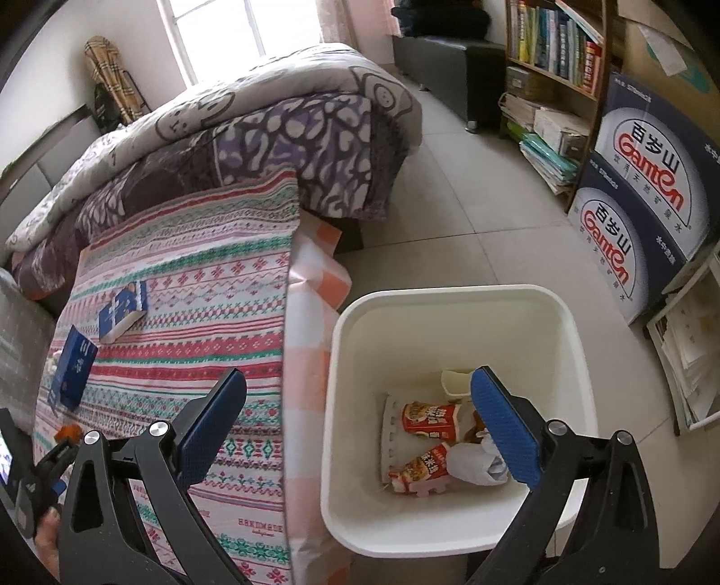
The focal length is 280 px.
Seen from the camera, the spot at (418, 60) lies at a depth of 113.6 cm.
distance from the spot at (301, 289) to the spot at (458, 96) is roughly 109.8 cm
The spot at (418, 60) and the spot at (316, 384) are 171.3 cm apart.
